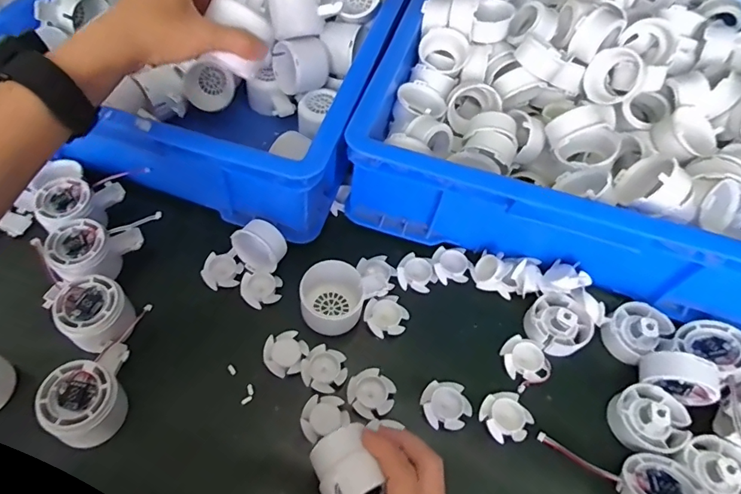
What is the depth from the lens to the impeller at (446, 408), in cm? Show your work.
Opposite edges: (420, 404), (470, 404)
True size parallel to the image plane ≈ 4.4 cm
Size in the image = 470 - 420 = 50 px
Focal length ≈ 470 px
Distance from the camera = focal length × true size / size in the image = 470 × 4.4 / 50 = 41.4 cm
